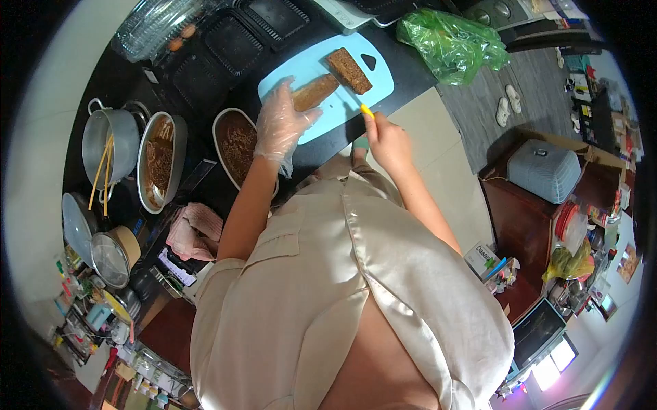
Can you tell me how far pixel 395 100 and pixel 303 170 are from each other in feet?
0.896

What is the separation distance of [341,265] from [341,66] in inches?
14.62

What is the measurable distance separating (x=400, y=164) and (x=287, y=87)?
0.249 meters

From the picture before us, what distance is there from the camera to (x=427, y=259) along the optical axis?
199 mm

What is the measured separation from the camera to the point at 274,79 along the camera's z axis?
39.1cm

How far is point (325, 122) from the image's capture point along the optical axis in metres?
0.439

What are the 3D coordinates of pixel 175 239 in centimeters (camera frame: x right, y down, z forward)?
(-41.1, 7.9, 45.6)

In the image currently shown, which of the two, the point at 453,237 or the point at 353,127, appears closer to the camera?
the point at 453,237

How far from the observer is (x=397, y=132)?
34.3cm

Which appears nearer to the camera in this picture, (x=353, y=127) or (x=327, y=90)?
(x=327, y=90)

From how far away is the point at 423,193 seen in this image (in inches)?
14.17

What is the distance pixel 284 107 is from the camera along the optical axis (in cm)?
33.4

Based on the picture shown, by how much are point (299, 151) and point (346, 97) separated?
0.531 ft

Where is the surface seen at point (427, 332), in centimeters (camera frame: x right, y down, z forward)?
(9.1, 11.2, 15.3)

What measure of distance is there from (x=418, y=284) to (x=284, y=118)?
0.322 meters

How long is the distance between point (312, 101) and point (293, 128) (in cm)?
8.8

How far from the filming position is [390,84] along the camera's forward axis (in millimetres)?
403

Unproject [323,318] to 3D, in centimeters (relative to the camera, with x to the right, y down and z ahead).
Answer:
(-0.4, 9.4, 16.4)

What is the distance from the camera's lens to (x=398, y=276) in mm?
201

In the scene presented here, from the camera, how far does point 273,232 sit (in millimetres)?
231

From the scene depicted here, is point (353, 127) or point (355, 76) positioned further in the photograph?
point (353, 127)
